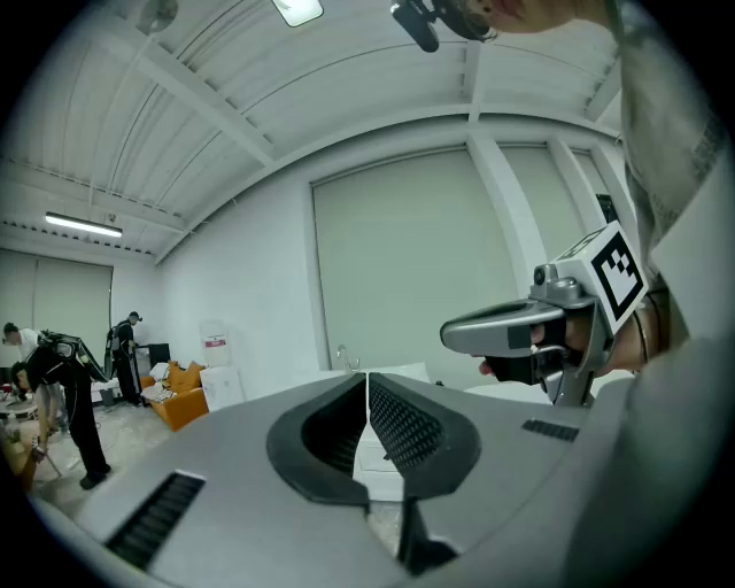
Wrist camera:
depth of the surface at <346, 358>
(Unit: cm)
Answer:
116.4 centimeters
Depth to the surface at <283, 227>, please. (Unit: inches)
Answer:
57.2 inches
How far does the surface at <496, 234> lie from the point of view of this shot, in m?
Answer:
1.179 meters
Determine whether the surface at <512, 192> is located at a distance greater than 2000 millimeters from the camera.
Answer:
Nope
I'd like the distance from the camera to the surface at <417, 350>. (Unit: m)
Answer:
1.254 meters
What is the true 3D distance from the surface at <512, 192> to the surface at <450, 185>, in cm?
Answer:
52.2 centimeters
